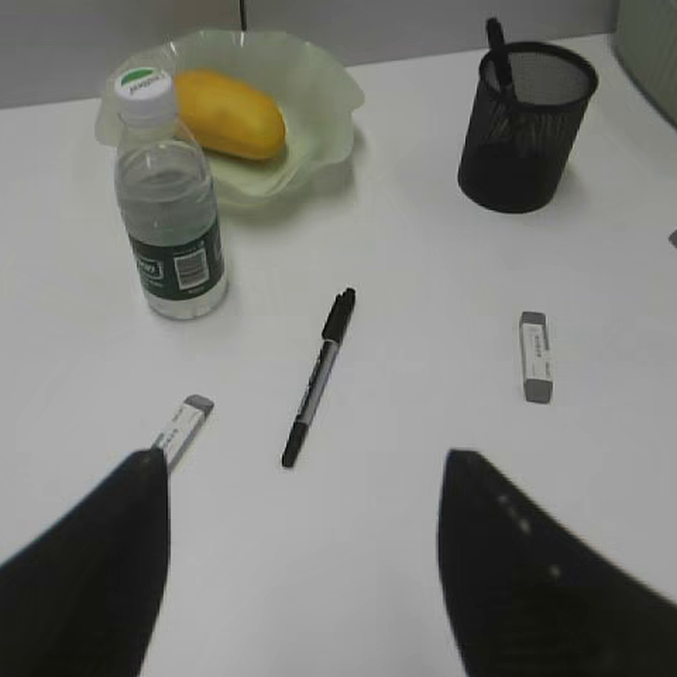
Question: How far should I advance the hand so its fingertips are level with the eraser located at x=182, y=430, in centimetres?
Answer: Around 26.1 cm

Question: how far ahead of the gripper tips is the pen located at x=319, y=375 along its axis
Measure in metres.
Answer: Around 0.296 m

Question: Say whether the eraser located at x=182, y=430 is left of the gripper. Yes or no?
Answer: Yes

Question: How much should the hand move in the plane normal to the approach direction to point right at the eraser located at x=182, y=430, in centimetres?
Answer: Left 6.6 cm, then down 14.2 cm

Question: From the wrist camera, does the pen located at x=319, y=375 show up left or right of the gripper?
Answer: Right

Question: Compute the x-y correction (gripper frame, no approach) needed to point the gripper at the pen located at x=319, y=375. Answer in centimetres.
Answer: Right 1.7 cm, then down 12.3 cm

